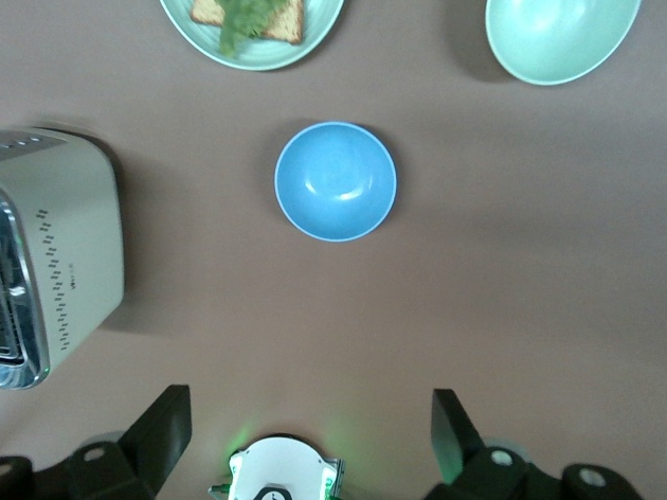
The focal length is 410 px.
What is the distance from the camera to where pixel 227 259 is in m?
0.564

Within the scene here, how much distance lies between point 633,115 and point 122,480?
566 mm

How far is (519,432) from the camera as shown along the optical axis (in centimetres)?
65.7

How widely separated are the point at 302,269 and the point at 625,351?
479 mm

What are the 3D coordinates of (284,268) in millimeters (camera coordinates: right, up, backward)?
(-68, -26, -564)

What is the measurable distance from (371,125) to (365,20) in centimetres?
10.8

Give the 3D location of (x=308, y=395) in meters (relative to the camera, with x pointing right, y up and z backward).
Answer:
(-0.040, -0.233, -0.654)

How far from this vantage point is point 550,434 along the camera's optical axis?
655 mm

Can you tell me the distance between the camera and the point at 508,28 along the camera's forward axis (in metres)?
0.415

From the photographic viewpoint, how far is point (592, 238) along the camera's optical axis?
1.691 ft

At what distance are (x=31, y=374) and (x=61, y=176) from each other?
0.215 meters

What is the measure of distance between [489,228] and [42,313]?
51.0 centimetres

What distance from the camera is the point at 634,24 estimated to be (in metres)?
0.420

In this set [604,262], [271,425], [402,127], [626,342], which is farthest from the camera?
[271,425]

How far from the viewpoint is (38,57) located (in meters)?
0.471

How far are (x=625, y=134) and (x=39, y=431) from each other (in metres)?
1.013

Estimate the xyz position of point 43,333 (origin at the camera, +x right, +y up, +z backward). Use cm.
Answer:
(-29.6, -8.5, -41.7)

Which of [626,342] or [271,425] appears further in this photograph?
[271,425]

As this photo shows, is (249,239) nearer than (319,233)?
No

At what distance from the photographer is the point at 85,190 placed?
451mm

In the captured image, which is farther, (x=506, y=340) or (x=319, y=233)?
(x=506, y=340)

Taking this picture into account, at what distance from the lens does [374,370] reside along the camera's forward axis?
0.625 m

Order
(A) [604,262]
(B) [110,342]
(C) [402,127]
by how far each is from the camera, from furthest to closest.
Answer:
(B) [110,342] > (A) [604,262] > (C) [402,127]
